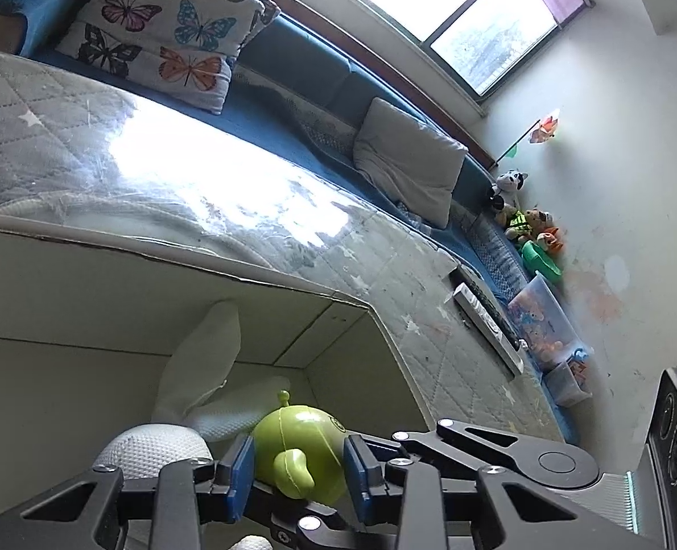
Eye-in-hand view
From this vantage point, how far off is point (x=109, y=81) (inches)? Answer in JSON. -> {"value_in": 40.1}
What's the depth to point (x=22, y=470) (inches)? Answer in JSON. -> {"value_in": 4.7}
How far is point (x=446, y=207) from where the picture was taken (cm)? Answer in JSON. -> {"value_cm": 203.9}
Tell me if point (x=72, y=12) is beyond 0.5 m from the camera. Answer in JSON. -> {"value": true}
